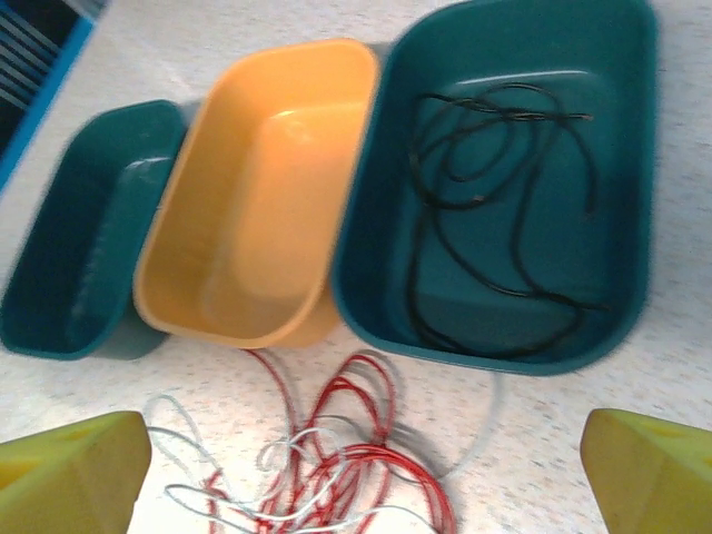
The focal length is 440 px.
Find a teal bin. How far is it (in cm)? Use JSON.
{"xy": [517, 69], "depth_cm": 32.4}
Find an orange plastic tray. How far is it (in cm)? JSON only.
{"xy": [234, 272], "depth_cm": 37.4}
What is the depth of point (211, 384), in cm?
34.7
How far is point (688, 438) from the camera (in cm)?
7.4
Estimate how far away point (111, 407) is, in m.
0.38
